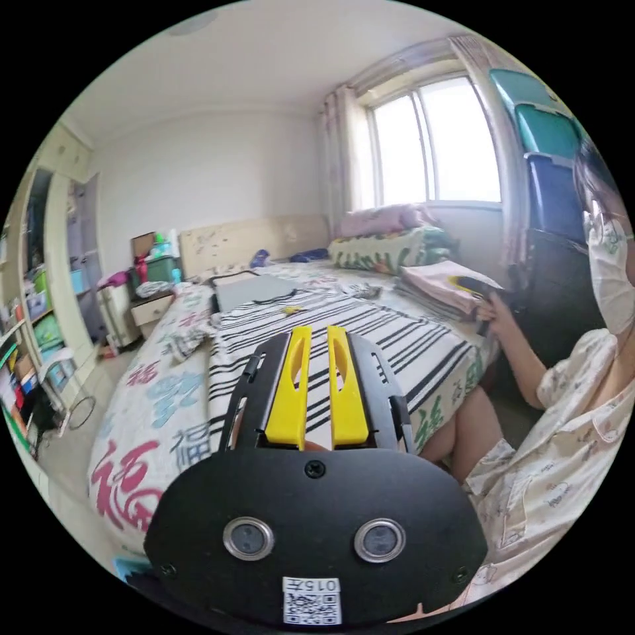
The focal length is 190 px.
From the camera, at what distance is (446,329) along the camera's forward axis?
1.992ft

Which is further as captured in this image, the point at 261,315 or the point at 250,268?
the point at 250,268

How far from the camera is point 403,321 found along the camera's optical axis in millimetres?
684

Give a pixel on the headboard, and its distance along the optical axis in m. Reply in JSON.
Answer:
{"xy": [252, 242], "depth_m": 2.801}

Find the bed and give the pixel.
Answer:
(139,423)

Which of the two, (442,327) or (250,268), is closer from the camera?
(442,327)

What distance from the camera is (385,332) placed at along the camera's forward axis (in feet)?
2.06

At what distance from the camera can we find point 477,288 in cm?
71.4

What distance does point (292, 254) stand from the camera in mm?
3183

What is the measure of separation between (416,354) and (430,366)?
0.06 m

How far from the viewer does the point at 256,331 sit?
0.74m

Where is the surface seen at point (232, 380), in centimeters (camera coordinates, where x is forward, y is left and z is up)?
(47.8, 25.2, -15.8)

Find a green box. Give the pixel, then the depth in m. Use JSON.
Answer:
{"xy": [159, 268], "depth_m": 1.902}

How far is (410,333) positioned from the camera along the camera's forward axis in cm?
60.1

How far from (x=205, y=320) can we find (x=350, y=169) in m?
2.84

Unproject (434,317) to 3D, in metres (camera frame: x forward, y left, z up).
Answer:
(0.747, -0.512, 0.032)

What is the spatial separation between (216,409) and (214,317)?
0.62 metres

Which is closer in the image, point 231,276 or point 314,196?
point 231,276

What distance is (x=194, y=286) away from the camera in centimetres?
208.0

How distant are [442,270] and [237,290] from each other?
1.56 metres
